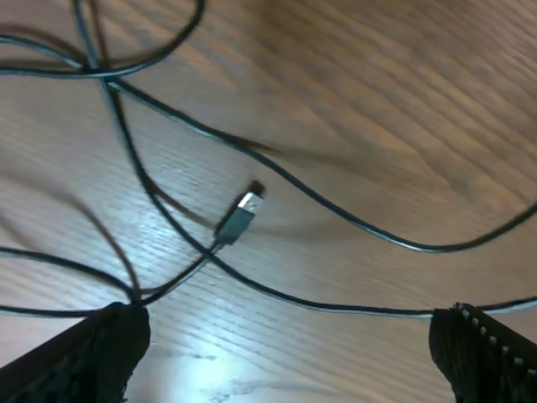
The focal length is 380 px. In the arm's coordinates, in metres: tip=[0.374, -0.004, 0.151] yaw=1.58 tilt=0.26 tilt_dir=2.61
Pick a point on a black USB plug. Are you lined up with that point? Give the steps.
Black USB plug: pixel (235, 222)
Spot straight below the gripper: (256, 188)
Offset right in the picture ≈ -0.014 m
Offset up in the picture ≈ -0.021 m
Picture right, in the arm's axes = (cos(yaw), sin(yaw)) = (cos(1.58), sin(1.58)) = (-0.009, 1.000)
Picture up, in the arm's axes = (-sin(yaw), cos(yaw)) = (-1.000, -0.009)
Move = offset right × picture right + offset up × picture up = -0.014 × (-0.009, 1.000) + (-0.021) × (-1.000, -0.009) = (0.021, -0.014) m
Target = tip + move = (0.374, -0.004) + (0.021, -0.014) = (0.395, -0.018) m
Distance to move = √(0.021² + (-0.014)²) = 0.025 m
Lined up (within 0.02 m)? 0.025 ≥ 0.02, so no
